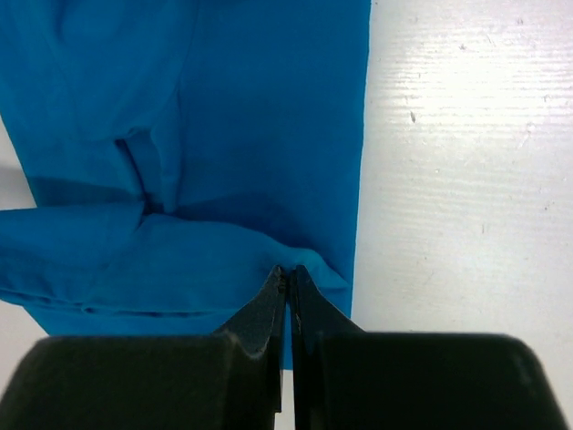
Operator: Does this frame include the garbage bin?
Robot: No
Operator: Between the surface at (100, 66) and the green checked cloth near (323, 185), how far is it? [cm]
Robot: I don't see a green checked cloth.
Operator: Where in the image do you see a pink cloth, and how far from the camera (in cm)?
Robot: No pink cloth in view, so I can't say.
Operator: Give a pixel on the cloth, and its distance along the optical axis in cm.
Robot: (222, 260), 19.5 cm
